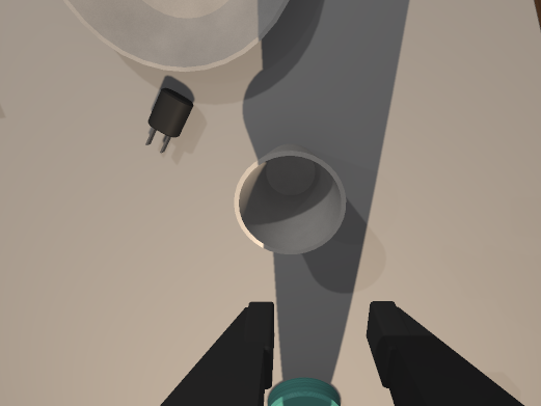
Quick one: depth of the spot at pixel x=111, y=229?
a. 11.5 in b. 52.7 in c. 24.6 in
a
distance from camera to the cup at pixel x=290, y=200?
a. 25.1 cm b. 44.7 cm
a
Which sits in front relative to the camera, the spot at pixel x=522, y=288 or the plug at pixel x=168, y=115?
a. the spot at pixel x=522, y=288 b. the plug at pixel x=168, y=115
b
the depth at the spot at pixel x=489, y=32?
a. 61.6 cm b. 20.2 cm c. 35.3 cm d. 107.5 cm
b
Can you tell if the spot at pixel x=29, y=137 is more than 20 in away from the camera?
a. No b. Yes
a
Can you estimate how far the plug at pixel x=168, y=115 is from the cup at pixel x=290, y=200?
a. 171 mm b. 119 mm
b
